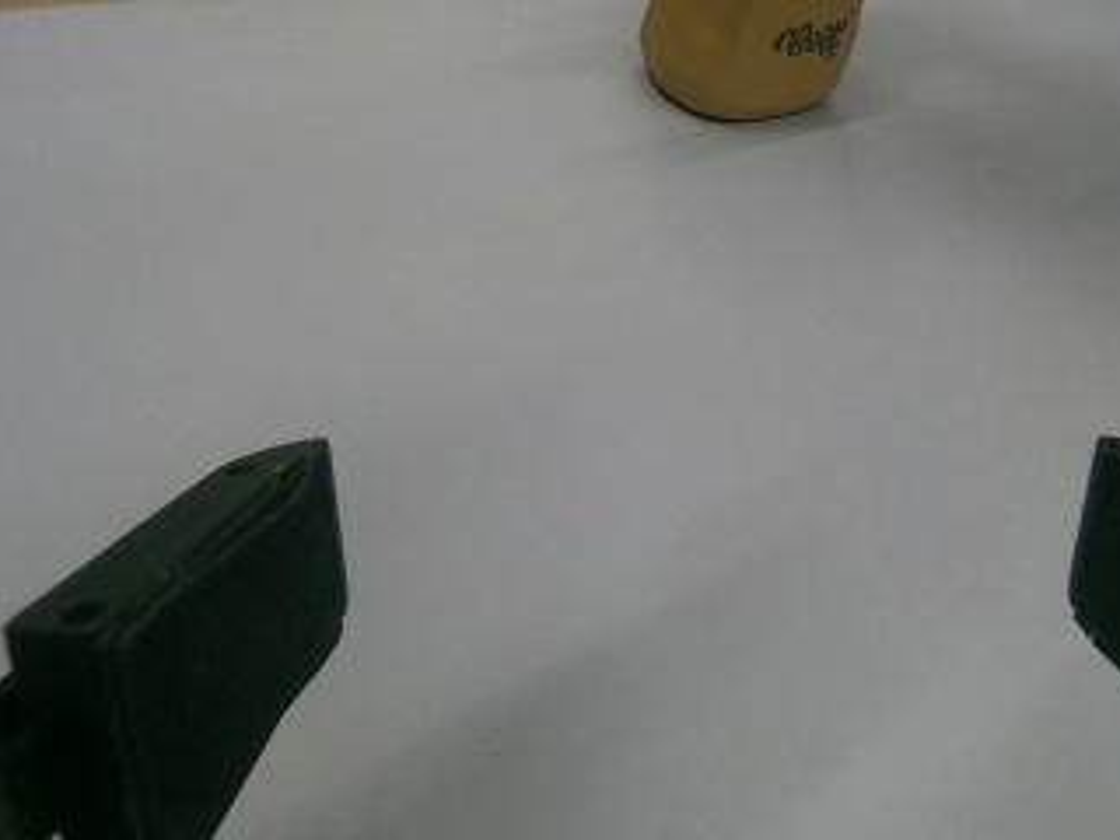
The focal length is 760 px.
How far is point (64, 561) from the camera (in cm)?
14.5
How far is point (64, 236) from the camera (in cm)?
20.7
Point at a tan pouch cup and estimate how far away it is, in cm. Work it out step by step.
Pixel: (747, 57)
Endpoints: (645, 59), (848, 59)
Span in pixels = 848 - 645 = 203 px
Physical span ≈ 8.0 cm
Depth = focal length × physical span / span in pixels = 760 × 8.0 / 203 = 30.0 cm
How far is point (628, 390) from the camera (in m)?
0.195
